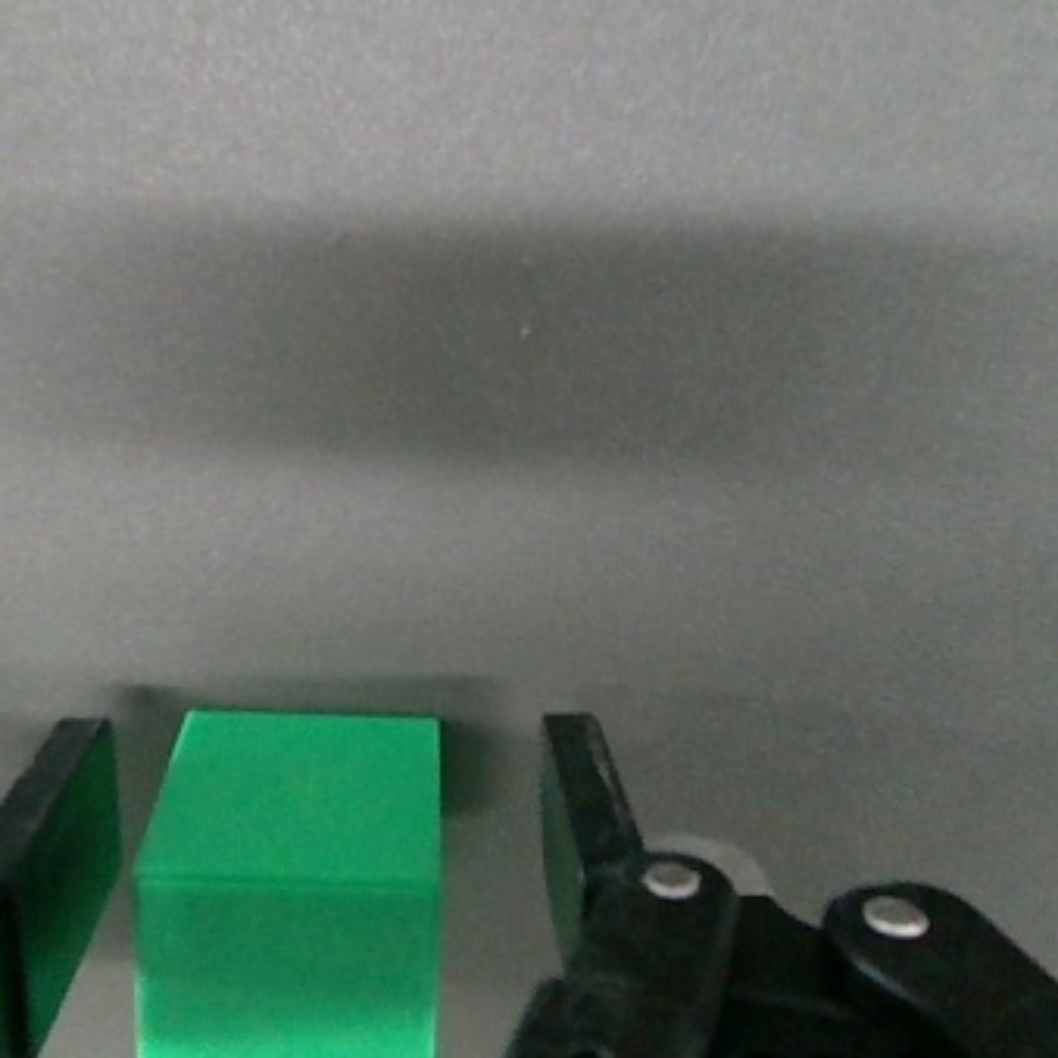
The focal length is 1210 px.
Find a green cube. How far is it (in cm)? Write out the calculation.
Position in the image: (288, 891)
Opposite edges: (135, 908), (441, 908)
Apparent size = 441 - 135 = 306 px
Actual size ≈ 3.3 cm
Depth = focal length * actual size / apparent size = 1210 * 3.3 / 306 = 13.0 cm
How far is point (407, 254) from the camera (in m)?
0.147
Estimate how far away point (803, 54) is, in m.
0.141
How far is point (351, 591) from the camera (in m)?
0.159
